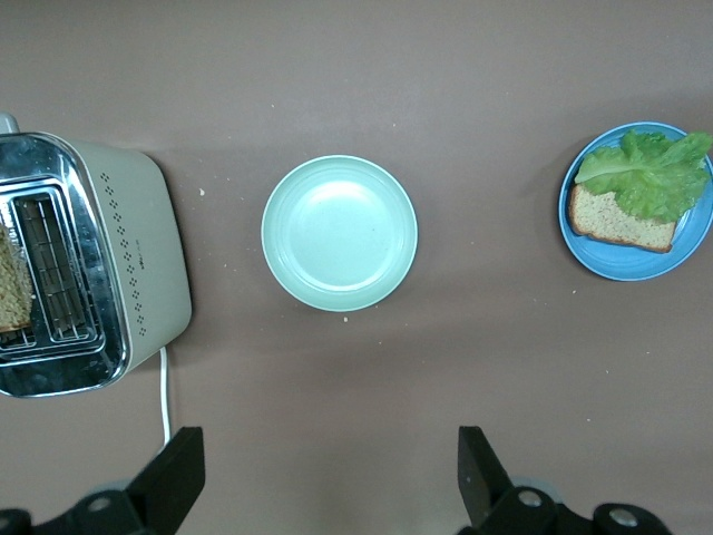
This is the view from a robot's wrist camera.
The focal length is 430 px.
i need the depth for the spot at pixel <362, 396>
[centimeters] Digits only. 60.9
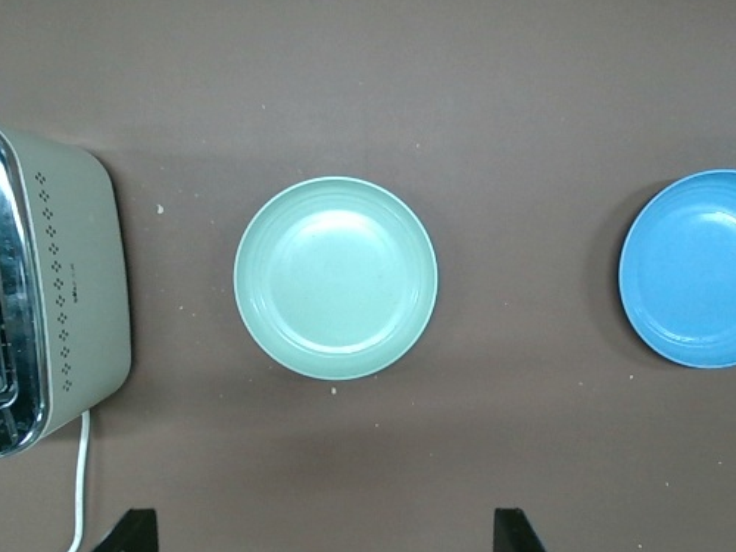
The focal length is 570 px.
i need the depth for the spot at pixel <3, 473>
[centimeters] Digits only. 58.2
